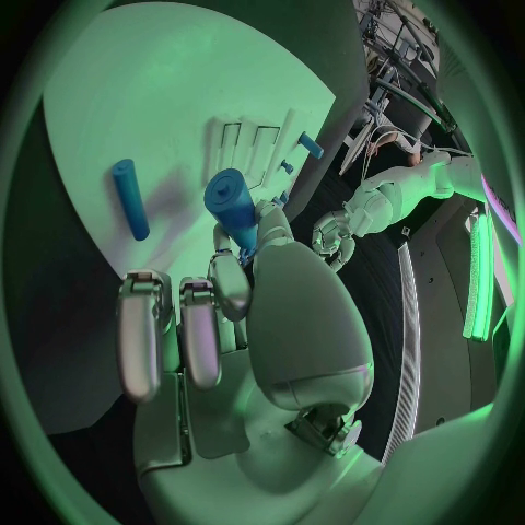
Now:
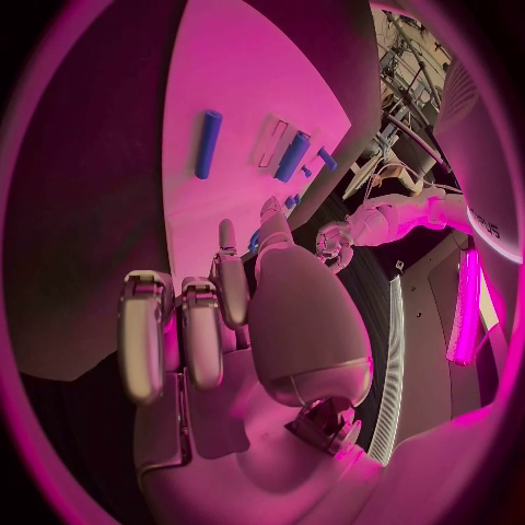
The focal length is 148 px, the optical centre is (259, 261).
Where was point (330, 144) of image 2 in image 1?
[313, 126]
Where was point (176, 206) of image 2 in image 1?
[132, 266]
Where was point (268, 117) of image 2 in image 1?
[211, 124]
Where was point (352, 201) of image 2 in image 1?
[350, 176]
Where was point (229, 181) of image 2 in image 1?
[185, 215]
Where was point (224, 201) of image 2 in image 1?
[190, 236]
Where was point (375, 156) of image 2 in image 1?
[368, 125]
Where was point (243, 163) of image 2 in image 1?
[197, 190]
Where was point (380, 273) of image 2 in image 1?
[386, 243]
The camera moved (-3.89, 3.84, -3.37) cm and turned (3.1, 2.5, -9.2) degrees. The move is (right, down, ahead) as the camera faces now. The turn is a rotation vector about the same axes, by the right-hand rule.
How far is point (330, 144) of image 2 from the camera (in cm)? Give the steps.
Match in image 1: (313, 126)
Lens distortion: too large to triangulate
Depth ≈ 27.4 cm
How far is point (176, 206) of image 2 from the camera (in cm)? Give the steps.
Match in image 1: (132, 266)
Lens distortion: too large to triangulate
Depth ≈ 14.3 cm
